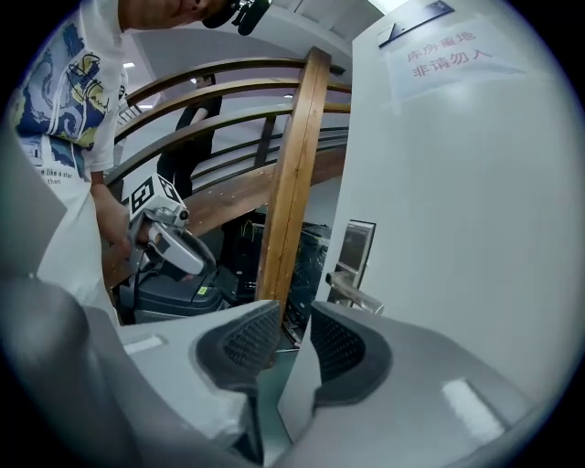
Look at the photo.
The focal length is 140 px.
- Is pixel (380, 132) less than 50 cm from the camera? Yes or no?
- Yes
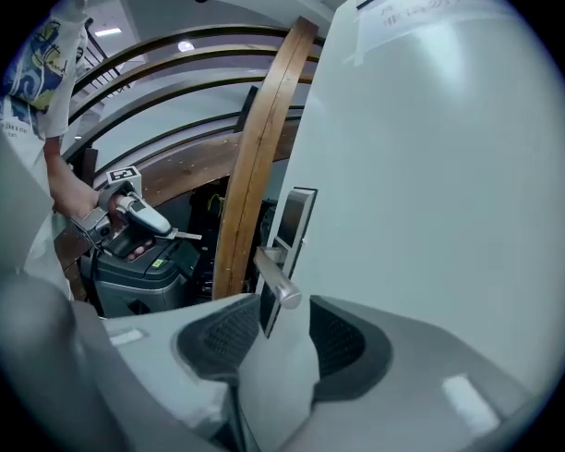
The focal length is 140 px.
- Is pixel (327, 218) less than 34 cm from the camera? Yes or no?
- Yes
